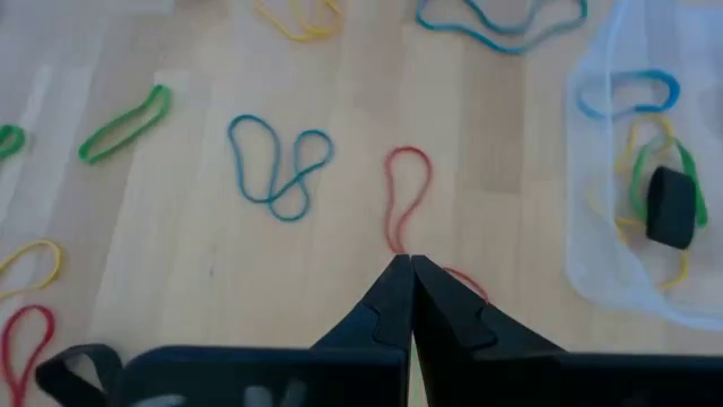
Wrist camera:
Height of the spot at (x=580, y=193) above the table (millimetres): 0
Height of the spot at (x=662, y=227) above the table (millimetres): 26
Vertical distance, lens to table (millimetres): 247
